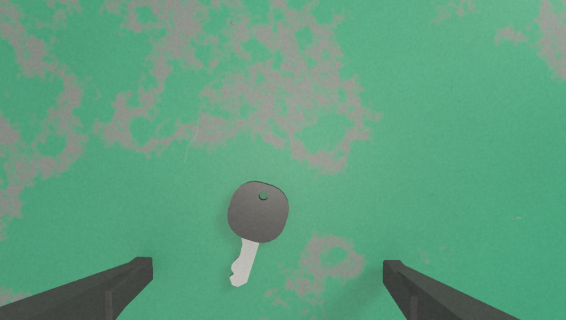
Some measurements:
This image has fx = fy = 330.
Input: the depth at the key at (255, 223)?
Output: 13.9 cm
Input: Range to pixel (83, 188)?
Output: 14.2 cm
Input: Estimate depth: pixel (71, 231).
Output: 14.4 cm
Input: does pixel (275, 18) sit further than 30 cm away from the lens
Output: no
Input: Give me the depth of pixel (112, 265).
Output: 14.4 cm
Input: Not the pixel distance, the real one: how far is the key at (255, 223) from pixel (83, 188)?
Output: 7.7 cm
